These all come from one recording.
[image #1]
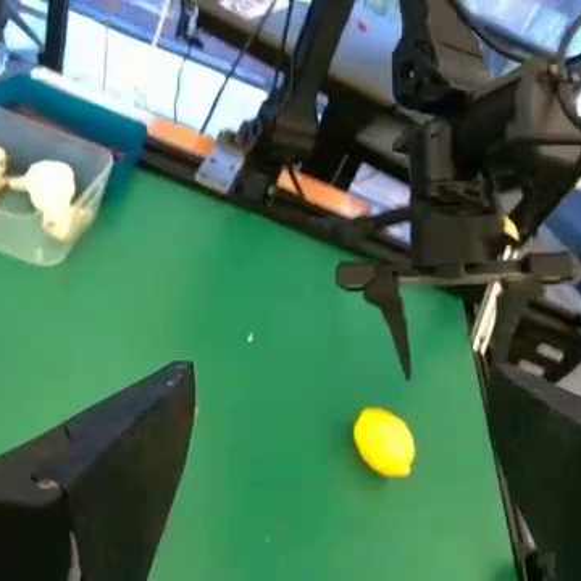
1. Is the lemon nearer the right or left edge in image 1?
Right.
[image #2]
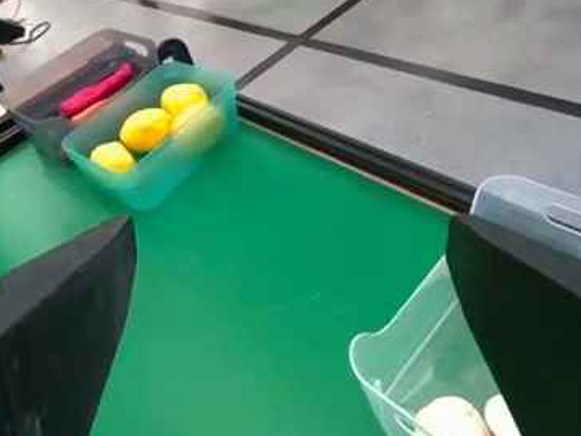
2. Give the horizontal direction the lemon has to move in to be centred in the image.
Right.
